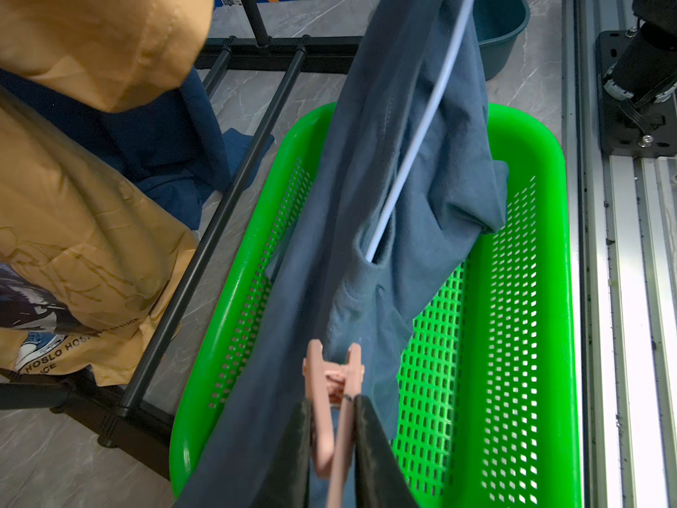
Please tell me the depth of pixel (642,91) as seen from the camera.
1. 19.1 centimeters
2. 33.2 centimeters
2

please estimate depth for pixel (321,417)
1. 4.0 centimeters
2. 17.8 centimeters
3. 8.5 centimeters
3

Would you say pixel (514,140) is behind pixel (315,435), depth-wise, from the camera's view?
1. Yes
2. No
1

Tell me the distance from the viewpoint to pixel (85,373).
1. 20.4 centimeters
2. 33.5 centimeters
2

Find the depth of pixel (249,215).
1. 15.7 centimeters
2. 40.6 centimeters
3. 25.3 centimeters
2

How far back from the lens is pixel (427,262)?
1. 7.1 centimeters
2. 13.7 centimeters
3. 26.4 centimeters
4. 50.7 centimeters
3

